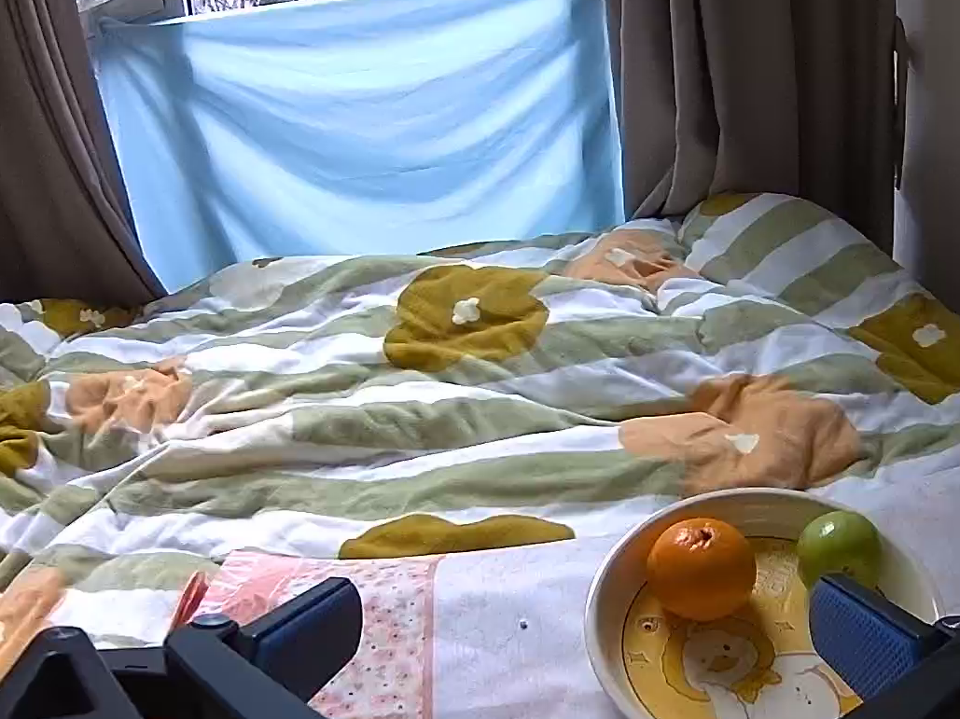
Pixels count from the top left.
<question>If the robot was trying to centre the green apple, did its aim overshoot to the right?</question>
<answer>no</answer>
<question>If a crop mistakenly cut the small orange fruit near (701, 561) out of the photo, which half was kept, right or left?</question>
<answer>left</answer>
<question>Suppose a fan blew on the small orange fruit near (701, 561) from the side that faces the centre of the picture. Which way would it get pushed, right or left?</question>
<answer>right</answer>
<question>Would the green apple be on the left or right hand side of a person looking over the camera's shoulder?</question>
<answer>right</answer>
